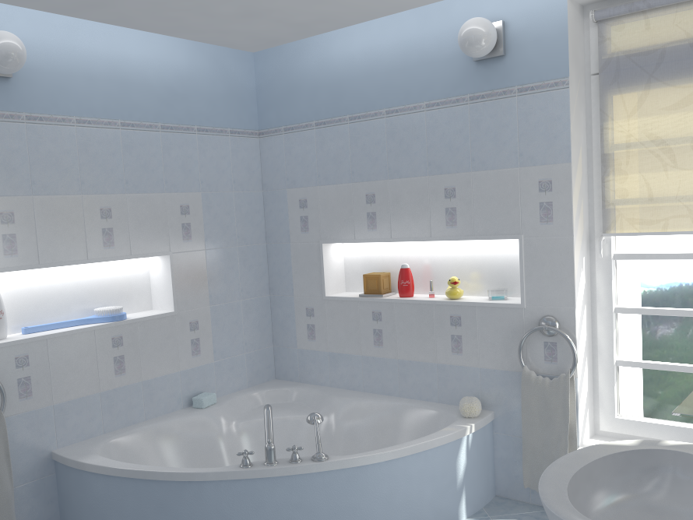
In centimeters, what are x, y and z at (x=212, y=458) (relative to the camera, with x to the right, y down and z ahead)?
(-72, 108, 371)

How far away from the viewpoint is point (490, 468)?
350 centimetres

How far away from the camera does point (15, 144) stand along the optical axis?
10.3ft

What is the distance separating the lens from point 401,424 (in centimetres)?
374

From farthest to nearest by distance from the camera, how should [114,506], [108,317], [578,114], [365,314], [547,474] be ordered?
[365,314], [108,317], [578,114], [114,506], [547,474]

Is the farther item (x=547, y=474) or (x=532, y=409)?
(x=532, y=409)

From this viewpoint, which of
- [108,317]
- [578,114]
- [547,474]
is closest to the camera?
[547,474]

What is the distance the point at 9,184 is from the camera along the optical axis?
10.2ft

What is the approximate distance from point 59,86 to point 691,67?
2.87 metres

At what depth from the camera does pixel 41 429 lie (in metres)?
3.23

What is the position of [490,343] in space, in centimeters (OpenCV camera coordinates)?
(73, 42, 350)

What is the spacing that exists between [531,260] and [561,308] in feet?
0.88

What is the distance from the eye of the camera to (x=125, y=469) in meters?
2.98

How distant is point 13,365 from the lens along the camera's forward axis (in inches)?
123

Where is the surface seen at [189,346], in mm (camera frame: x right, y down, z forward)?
(-898, 493, 3928)

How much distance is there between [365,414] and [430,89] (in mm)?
1789

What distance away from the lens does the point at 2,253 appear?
3097 mm

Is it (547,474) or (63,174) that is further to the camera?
(63,174)

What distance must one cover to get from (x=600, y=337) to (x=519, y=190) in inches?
31.9

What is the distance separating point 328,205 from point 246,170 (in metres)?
0.61

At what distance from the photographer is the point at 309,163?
13.6ft

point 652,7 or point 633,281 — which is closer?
point 652,7

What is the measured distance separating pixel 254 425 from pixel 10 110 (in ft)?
6.73
